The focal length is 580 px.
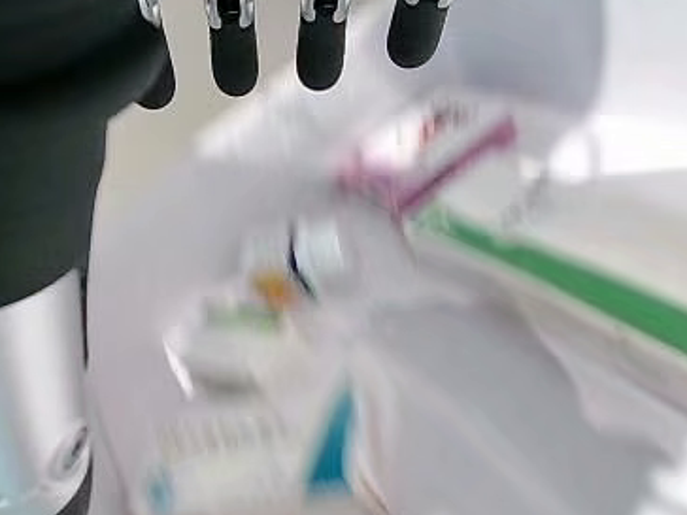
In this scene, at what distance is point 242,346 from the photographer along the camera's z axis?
0.309 metres

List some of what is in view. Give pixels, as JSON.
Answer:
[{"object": "green-and-white box", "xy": [603, 302]}]

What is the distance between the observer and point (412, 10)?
0.423 feet

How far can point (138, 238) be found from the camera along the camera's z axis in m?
0.378

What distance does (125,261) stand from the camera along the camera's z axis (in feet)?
1.236

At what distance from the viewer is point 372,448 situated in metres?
0.265

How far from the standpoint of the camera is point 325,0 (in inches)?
5.00
